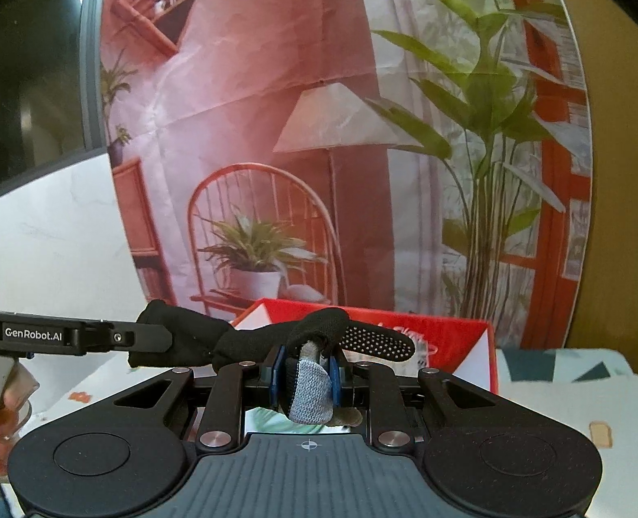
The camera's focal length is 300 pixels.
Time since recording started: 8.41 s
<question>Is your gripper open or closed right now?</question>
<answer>Closed, or nearly so.</answer>
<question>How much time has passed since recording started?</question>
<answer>8.41 s</answer>
<question>What's the length of the vector from the surface at (235, 290) to the box at (442, 332)? Roughly is fine.</question>
<answer>Roughly 576 mm.</answer>
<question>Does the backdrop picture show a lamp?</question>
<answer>Yes, it does.</answer>
<question>How much greater is the camera distance to the surface at (359, 298) than to the surface at (428, 384)? Roughly is fine.</question>
<answer>Roughly 568 mm.</answer>
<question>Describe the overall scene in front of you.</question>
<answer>A black gripper is in the foreground, with dark, glove-like fabric with a grey tip at its fingers. Behind it is a red and white box on a light surface. The backdrop is a large printed picture of a pinkish room with a chair, a lamp and leafy plants.</answer>
<question>At what distance from the camera does the surface at (436, 106) appear? Roughly is fine.</question>
<answer>Roughly 442 mm.</answer>
<question>Report the depth value at the surface at (352, 296). Roughly is fine.</question>
<answer>Roughly 653 mm.</answer>
